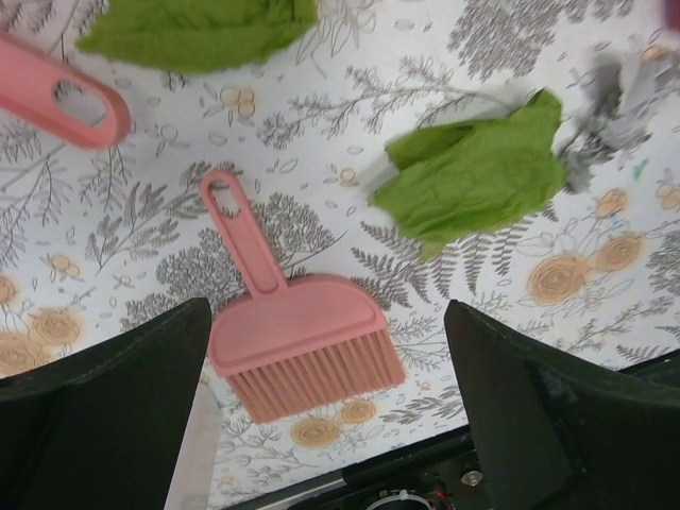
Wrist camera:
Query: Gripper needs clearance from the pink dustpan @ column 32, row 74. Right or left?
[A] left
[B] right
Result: B
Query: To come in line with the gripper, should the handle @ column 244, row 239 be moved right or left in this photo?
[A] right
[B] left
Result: A
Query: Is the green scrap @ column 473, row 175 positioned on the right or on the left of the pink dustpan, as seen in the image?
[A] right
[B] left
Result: A
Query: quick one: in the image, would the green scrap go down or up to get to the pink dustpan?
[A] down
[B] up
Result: B
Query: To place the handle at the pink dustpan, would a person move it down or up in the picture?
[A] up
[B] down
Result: A
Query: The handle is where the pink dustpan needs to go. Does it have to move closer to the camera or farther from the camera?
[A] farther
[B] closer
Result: A
